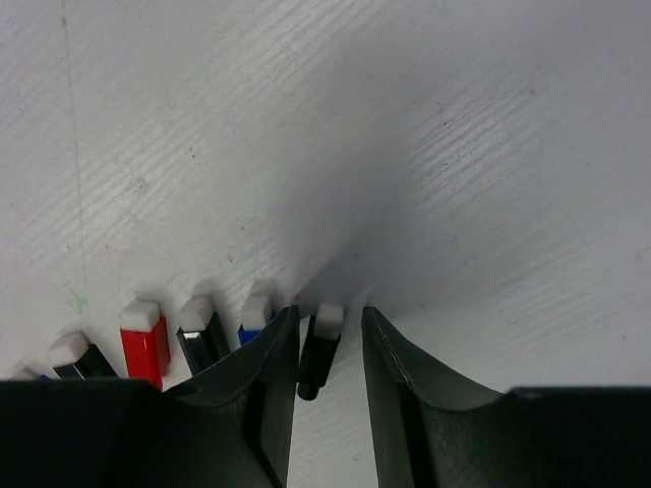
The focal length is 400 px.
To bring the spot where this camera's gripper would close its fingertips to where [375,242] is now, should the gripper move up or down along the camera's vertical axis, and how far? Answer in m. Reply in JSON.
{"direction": "up", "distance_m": 0.021}

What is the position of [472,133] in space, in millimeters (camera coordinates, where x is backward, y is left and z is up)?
(-121, -42, 36)

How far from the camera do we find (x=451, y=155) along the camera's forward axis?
0.125m

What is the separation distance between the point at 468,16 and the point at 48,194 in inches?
5.75

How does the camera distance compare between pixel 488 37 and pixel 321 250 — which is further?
pixel 321 250

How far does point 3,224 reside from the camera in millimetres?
143

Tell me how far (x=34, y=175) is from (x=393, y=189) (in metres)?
0.121

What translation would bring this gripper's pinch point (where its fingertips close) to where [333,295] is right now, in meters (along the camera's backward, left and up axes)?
(0.001, -0.001, 0.001)

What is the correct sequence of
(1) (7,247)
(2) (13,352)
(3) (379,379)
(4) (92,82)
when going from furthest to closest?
(2) (13,352), (1) (7,247), (4) (92,82), (3) (379,379)

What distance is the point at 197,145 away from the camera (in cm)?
12.7

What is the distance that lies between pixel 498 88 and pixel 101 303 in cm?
16.0

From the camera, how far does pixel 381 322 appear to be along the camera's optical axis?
0.400 ft

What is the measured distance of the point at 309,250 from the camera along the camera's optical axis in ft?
0.463

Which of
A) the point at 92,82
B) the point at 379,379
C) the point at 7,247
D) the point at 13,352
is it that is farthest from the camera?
the point at 13,352

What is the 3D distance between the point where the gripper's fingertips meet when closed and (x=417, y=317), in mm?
34

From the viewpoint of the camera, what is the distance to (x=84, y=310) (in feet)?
0.517

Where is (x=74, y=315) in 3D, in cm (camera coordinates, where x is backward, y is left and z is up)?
(-15.9, 10.4, -2.6)

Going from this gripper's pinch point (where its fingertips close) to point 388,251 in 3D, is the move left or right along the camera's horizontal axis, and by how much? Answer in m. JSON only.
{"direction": "right", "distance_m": 0.020}

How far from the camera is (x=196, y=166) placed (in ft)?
0.427

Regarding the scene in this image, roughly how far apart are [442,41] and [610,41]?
0.046m

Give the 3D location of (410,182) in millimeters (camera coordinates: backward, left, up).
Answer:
(-129, -25, 22)

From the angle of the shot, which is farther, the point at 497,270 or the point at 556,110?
the point at 497,270

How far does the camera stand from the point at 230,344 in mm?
160

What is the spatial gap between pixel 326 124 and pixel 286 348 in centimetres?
6.7

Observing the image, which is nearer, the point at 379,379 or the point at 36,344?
the point at 379,379

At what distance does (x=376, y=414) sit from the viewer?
0.356 ft

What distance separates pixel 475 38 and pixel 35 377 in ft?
0.710
